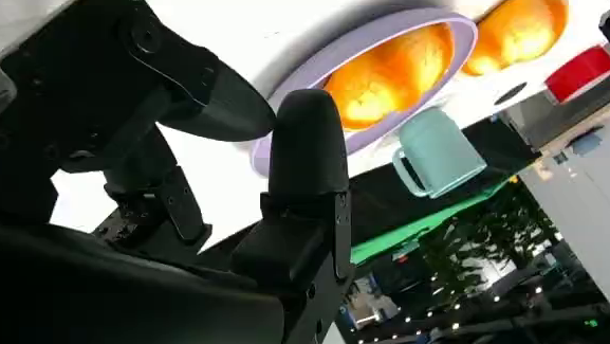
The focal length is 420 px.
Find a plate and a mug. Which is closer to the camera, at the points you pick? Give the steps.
Plate: at (301, 74), depth ≈ 25.0 cm
Mug: at (432, 155), depth ≈ 49.8 cm
Comparison: 25.0 < 49.8
Answer: plate
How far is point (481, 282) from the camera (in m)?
3.593
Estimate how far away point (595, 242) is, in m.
2.381
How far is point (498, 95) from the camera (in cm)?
64.1
